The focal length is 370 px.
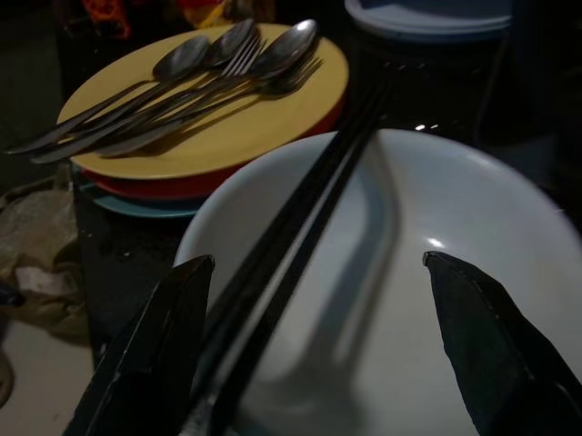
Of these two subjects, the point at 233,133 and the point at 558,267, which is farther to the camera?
the point at 233,133

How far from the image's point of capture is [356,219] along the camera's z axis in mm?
196

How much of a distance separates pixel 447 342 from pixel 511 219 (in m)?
0.091

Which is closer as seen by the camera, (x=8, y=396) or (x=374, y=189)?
(x=374, y=189)

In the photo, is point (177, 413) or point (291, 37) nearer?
point (177, 413)

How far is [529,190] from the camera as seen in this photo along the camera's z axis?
0.155m

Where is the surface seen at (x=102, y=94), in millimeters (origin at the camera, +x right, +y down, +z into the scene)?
(-141, -87, 273)

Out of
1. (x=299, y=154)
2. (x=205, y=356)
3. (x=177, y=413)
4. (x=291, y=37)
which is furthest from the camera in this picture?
(x=291, y=37)

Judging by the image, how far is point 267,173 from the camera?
182 millimetres

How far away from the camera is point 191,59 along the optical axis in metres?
0.301

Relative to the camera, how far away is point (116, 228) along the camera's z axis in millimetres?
237

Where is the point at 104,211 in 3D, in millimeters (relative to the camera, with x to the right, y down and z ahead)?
(-127, 0, 249)

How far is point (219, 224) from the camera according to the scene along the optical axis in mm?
165

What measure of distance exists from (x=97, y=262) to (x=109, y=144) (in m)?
0.075

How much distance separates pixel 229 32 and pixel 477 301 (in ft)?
0.989

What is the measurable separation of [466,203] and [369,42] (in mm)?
257

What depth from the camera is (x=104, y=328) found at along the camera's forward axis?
19.1 centimetres

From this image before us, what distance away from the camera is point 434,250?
0.182 metres

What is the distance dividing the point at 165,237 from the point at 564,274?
201 millimetres

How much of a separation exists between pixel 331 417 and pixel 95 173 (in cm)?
18.4

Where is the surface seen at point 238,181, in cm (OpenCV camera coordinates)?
(-2.5, -1.4, 17.3)

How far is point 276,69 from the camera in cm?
27.9

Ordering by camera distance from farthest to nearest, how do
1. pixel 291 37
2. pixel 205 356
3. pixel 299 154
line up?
pixel 291 37
pixel 299 154
pixel 205 356
